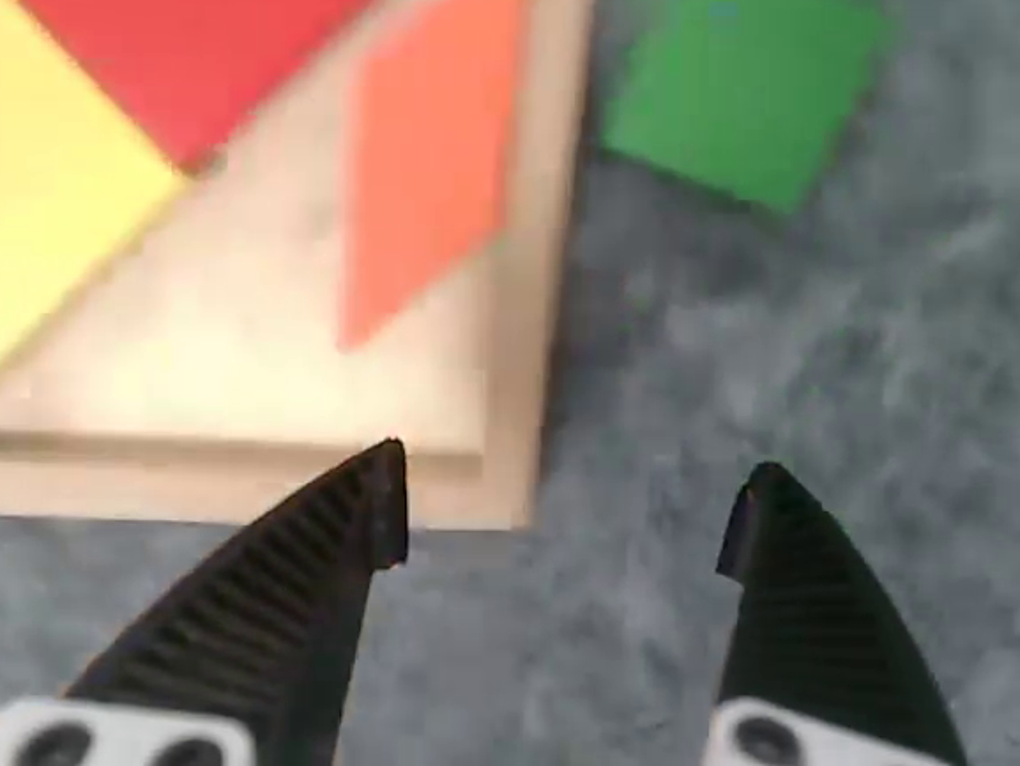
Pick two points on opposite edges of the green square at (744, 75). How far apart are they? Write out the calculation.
Actual size ≈ 3.6 cm
Opposite edges: (650, 30), (843, 123)
Apparent size = √((843 − 650)² + (123 − 30)²) = 214 px
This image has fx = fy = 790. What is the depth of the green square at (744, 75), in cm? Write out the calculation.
Depth = focal length × actual size ÷ apparent size = 790 × 3.6 ÷ 214 = 13.3 cm
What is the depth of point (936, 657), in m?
0.17
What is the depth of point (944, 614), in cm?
16.5
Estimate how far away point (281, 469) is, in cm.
14.5
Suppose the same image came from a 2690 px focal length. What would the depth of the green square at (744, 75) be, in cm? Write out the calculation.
Depth = focal length × actual size ÷ apparent size = 2690 × 3.6 ÷ 214 = 45.3 cm
